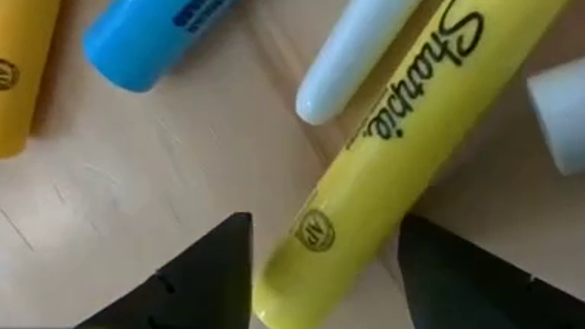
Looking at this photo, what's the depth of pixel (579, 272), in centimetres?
9.0
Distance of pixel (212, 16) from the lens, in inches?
3.4
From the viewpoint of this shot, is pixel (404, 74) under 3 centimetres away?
no
